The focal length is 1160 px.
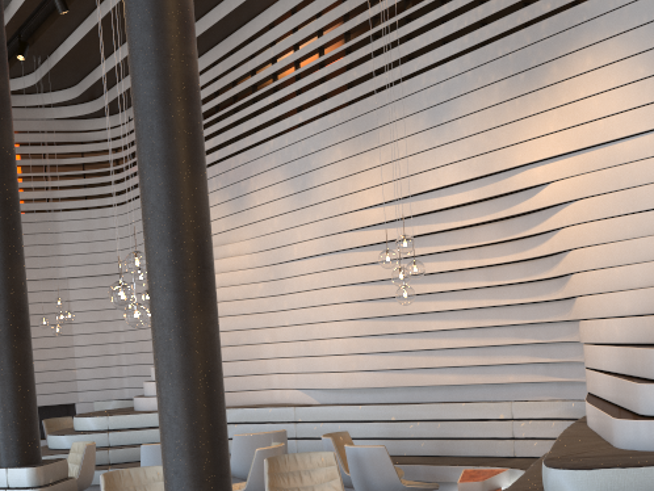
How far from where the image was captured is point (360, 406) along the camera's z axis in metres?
11.9

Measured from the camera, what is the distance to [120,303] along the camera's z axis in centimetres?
773

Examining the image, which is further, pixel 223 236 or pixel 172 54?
pixel 223 236

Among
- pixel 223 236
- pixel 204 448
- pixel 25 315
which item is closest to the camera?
pixel 204 448

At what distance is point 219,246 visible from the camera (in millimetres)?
14620

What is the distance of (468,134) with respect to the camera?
32.5 feet

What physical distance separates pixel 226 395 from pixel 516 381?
431cm

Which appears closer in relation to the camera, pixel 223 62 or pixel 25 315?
pixel 25 315

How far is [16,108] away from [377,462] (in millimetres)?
11688

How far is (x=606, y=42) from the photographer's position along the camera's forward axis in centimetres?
836

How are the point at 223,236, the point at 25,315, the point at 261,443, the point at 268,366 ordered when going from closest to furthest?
the point at 25,315 → the point at 261,443 → the point at 268,366 → the point at 223,236

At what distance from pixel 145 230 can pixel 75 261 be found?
489 inches

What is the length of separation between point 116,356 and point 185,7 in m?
12.5

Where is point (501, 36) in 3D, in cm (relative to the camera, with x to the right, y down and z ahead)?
(142, -169, 959)

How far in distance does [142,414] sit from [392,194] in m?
4.49

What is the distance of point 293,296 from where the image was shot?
1302 cm

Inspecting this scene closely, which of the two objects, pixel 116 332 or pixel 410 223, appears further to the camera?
pixel 116 332

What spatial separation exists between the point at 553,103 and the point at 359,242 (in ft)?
10.9

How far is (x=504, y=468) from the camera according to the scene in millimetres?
10042

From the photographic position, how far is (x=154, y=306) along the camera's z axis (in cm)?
640

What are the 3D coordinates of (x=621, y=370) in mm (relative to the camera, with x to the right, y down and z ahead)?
(1847, 781, 7134)

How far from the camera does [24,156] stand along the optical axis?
23.2m

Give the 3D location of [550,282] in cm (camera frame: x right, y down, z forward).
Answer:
(187, 31, 959)
